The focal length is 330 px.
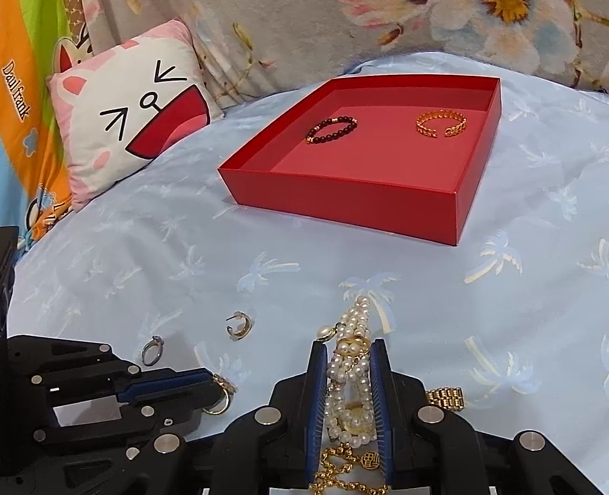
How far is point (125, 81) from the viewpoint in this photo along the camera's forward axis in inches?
21.36

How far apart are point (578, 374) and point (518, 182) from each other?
19.0cm

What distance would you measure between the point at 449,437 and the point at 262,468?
0.148ft

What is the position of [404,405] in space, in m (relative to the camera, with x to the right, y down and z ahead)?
(0.027, 0.044, 0.082)

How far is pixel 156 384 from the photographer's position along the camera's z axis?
0.160 m

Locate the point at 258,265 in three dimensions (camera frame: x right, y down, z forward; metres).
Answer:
(-0.037, 0.014, 0.269)

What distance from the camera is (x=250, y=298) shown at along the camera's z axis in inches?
9.58

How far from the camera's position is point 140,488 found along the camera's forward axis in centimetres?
5.4

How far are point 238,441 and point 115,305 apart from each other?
0.911 feet

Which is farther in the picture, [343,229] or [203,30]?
[203,30]

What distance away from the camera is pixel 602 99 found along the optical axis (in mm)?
282

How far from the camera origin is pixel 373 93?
16.66 inches

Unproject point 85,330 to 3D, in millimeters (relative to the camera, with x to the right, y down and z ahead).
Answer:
(-224, 77, 272)

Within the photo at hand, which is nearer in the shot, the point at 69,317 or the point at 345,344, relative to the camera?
the point at 345,344

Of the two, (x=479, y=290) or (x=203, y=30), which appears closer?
(x=479, y=290)

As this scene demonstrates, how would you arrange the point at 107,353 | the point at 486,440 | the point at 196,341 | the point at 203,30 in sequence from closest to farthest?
the point at 486,440 < the point at 107,353 < the point at 196,341 < the point at 203,30

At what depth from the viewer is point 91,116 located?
1.724 feet

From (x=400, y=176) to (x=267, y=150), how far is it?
0.163 m

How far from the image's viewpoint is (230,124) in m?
0.549

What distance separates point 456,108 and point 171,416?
432 millimetres

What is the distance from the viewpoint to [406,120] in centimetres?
37.7

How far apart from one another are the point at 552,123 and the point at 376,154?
222 mm

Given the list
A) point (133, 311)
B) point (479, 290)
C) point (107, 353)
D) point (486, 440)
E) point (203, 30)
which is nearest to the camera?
point (486, 440)
